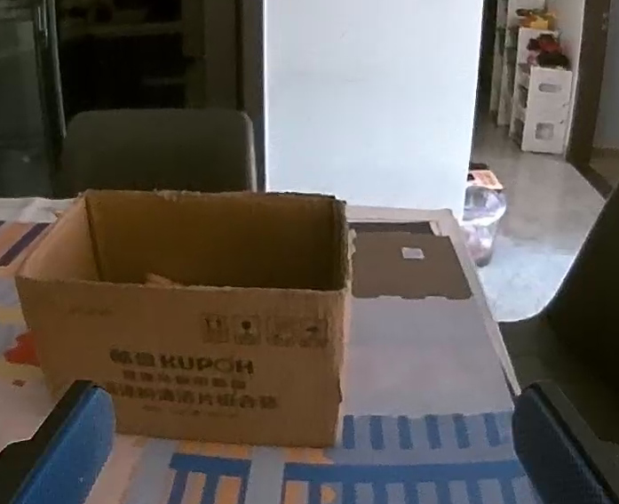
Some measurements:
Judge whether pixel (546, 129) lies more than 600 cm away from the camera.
No
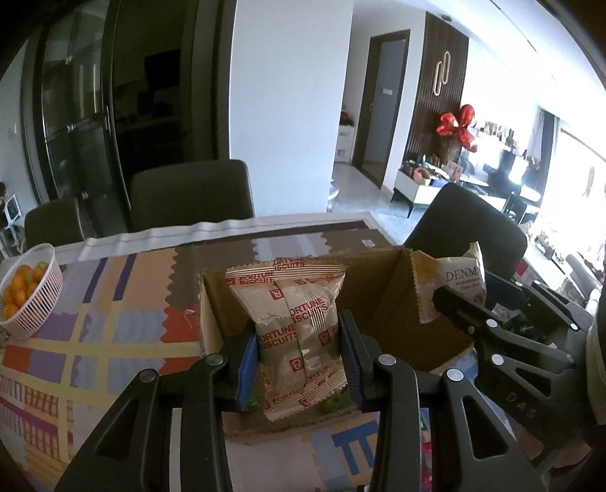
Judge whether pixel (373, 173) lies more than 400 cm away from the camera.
No
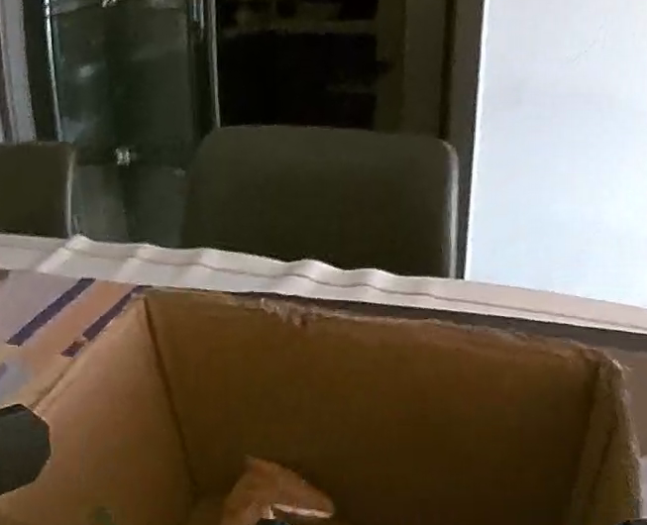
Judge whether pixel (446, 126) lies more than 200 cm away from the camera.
No
